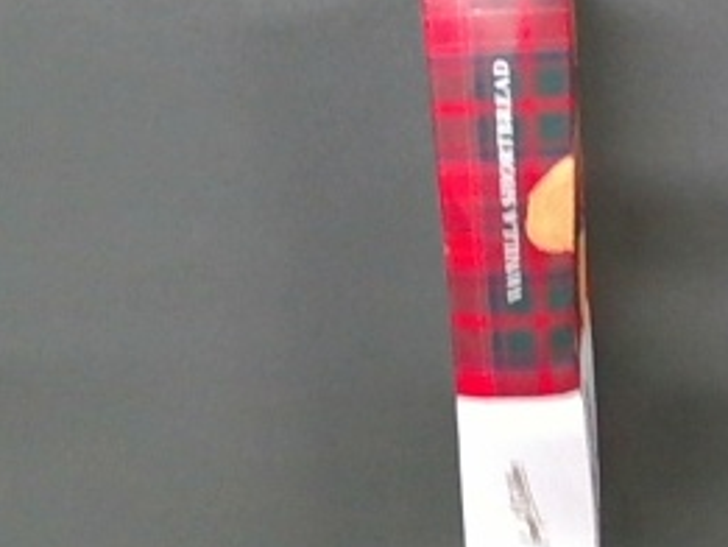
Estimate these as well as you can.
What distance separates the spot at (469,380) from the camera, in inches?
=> Roughly 12.7in.
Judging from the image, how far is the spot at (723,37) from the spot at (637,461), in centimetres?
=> Roughly 17.0cm.
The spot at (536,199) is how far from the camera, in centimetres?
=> Roughly 30.1cm.
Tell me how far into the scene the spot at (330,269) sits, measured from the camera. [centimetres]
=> Roughly 42.3cm.
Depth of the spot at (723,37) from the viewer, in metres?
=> Roughly 0.371m.
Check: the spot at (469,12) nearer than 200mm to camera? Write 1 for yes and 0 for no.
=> 0
